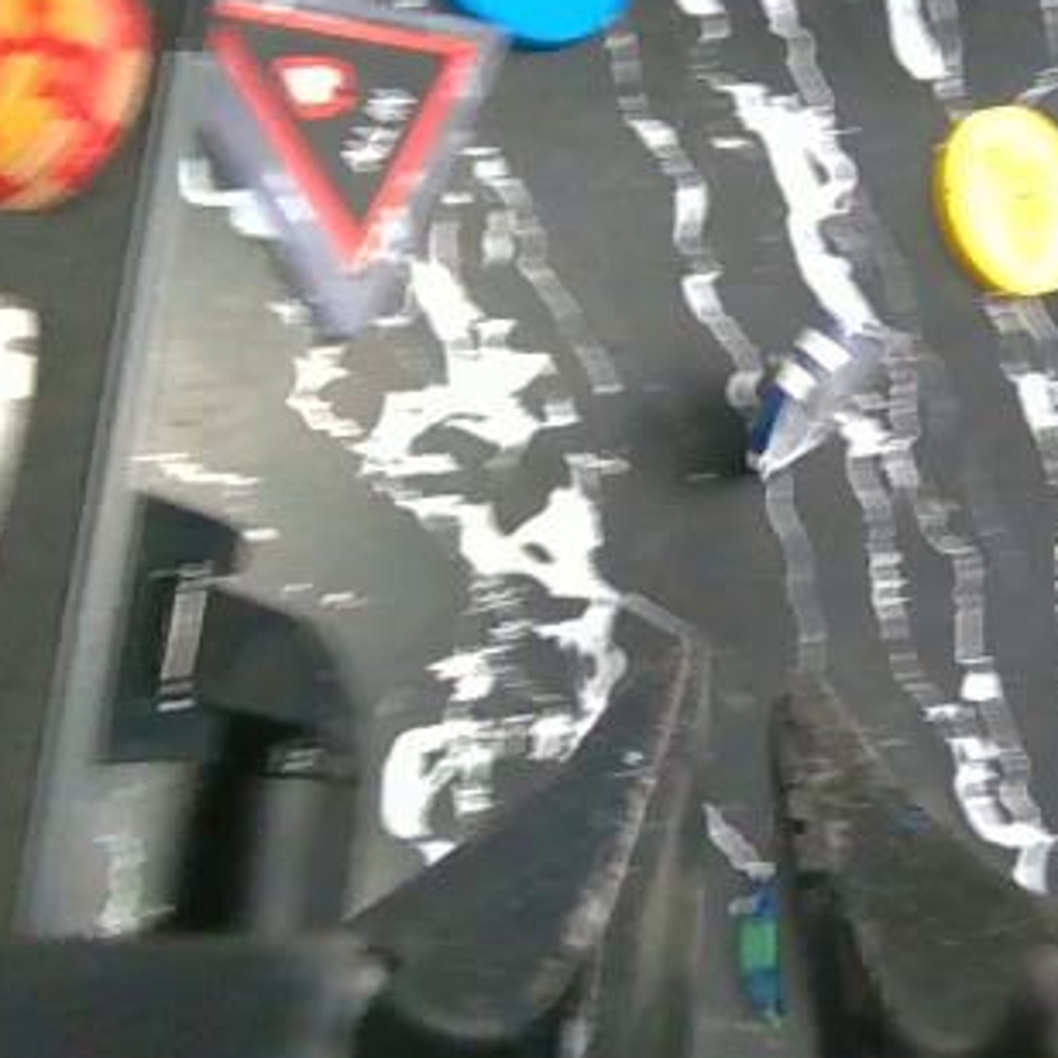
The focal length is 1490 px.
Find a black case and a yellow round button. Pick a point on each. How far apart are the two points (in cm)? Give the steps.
Black case: at (5, 650), depth ≈ 18.4 cm
Yellow round button: at (1018, 187), depth ≈ 39.3 cm
Offset across the image ≈ 19.3 cm
Depth offset = 39.3 - 18.4 = 20.9 cm
Distance = √(offset across the image² + depth offset²) = √(19.3² + 20.9²) = 28.4 cm
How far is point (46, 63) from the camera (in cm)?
18.7
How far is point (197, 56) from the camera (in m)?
0.210
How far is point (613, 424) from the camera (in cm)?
30.9
